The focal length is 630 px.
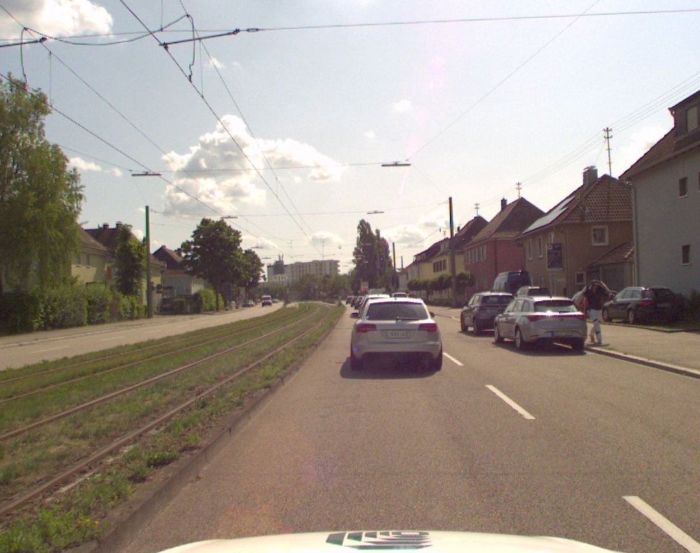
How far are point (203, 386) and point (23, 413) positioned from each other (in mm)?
2988

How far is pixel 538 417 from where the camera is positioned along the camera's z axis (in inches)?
294

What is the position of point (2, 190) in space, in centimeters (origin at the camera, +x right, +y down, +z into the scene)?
(-2078, -501, 3861)

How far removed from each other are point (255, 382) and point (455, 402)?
311 cm

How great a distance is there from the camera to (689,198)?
24978 millimetres

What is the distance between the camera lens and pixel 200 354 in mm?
16774

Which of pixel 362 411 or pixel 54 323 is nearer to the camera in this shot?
pixel 362 411

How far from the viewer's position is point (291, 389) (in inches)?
399

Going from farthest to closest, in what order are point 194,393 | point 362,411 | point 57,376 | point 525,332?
point 525,332, point 57,376, point 194,393, point 362,411

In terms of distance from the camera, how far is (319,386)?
34.3 ft

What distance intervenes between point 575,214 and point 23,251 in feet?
111

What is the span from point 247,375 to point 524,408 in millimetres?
5318

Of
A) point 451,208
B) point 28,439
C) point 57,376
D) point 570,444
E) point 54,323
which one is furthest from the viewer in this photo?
point 451,208

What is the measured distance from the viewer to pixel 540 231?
4527 centimetres

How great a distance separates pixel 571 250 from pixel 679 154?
15.0 m

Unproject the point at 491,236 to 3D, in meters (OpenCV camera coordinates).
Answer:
(14.09, -3.80, 61.69)

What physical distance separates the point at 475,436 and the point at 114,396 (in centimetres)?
576

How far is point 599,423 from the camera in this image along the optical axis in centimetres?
710

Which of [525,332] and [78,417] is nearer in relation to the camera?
[78,417]

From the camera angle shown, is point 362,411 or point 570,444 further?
point 362,411

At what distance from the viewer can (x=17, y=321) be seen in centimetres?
3718

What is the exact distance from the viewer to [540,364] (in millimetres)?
13339

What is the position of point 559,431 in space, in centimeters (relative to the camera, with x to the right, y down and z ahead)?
(232, 169, 681)
